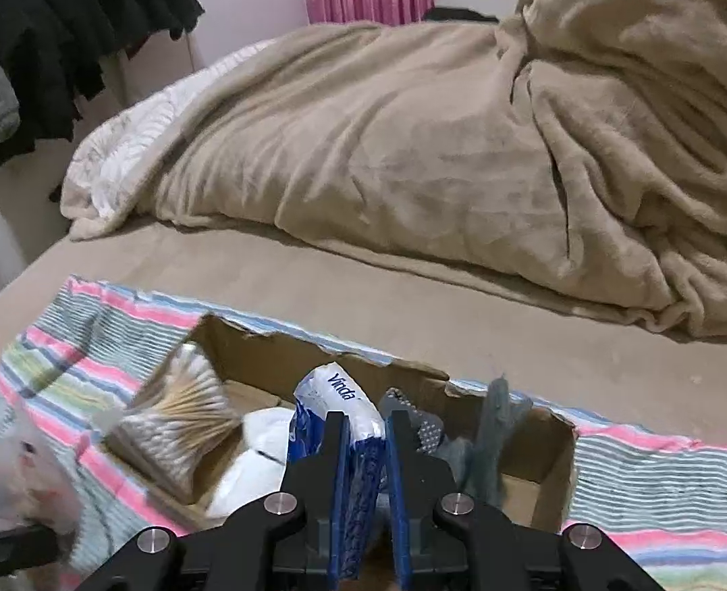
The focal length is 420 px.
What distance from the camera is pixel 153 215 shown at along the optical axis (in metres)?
0.626

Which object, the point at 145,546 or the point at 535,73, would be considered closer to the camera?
the point at 145,546

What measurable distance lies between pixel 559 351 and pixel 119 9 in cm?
176.1

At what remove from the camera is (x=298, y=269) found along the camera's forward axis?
0.469 m

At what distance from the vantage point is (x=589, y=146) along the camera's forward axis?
326 mm

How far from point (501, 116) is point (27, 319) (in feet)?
2.192

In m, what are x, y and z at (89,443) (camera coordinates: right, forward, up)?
(-0.216, 0.261, -0.114)

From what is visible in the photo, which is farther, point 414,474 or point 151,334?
point 151,334

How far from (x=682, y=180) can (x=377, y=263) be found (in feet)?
1.079

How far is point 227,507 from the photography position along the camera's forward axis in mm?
206

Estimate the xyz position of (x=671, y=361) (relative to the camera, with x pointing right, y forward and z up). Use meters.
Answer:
(0.297, 0.318, -0.060)

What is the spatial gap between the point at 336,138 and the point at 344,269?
0.146 metres

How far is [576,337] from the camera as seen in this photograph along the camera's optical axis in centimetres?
35.7

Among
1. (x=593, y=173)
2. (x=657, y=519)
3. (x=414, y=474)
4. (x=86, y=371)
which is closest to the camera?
(x=414, y=474)

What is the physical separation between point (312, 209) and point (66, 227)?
65.96 inches

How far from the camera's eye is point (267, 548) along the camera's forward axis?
0.065 meters

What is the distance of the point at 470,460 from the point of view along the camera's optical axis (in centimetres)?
16.1

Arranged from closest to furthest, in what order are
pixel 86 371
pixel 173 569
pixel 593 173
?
pixel 173 569 → pixel 593 173 → pixel 86 371

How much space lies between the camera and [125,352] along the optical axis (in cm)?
38.0

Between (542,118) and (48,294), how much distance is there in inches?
27.40

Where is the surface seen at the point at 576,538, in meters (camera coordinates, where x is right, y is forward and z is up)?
(0.042, 0.063, -0.047)

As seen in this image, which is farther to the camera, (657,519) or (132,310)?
(132,310)

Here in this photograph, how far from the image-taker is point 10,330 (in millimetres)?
448
